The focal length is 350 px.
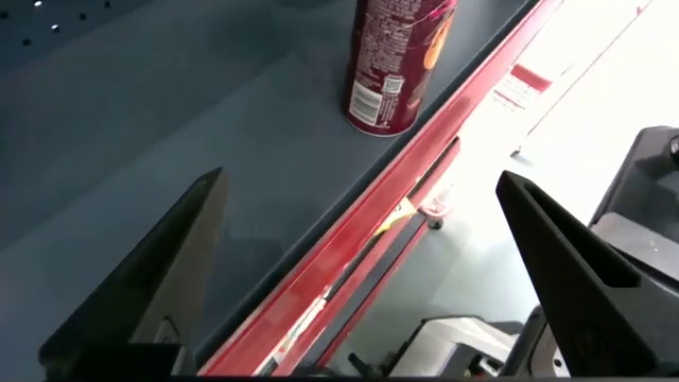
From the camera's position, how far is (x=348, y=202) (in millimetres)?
248

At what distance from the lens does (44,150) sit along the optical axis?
0.248 m

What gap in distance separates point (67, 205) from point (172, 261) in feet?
0.659

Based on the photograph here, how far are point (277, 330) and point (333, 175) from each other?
11.1 cm

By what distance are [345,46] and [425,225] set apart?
0.907m

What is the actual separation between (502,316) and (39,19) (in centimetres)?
129.0

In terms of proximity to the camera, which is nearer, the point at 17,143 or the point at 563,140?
the point at 17,143

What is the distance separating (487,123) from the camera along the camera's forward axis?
2.602 feet

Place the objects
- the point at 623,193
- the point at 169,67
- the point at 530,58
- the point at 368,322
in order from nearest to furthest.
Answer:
the point at 169,67, the point at 623,193, the point at 530,58, the point at 368,322

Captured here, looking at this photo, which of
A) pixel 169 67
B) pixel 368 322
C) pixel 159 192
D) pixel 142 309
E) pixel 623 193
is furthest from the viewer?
pixel 368 322

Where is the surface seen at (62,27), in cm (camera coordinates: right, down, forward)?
(-23.1, -14.5, 29.4)

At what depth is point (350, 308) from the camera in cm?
100.5

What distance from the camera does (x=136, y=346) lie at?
6.4 centimetres

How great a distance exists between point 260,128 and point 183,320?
0.667ft

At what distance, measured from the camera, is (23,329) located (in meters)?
0.192

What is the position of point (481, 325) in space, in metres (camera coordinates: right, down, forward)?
(0.389, 0.341, 0.928)

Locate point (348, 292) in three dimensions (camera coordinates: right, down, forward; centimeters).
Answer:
(2.3, 17.6, 64.9)

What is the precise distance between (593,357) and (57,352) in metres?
0.111

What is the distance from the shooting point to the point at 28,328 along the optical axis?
0.630ft

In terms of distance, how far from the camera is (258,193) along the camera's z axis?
0.242m

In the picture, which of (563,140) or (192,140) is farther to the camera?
(563,140)

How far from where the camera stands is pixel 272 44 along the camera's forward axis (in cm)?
32.0

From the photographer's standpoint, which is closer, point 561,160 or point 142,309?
point 142,309
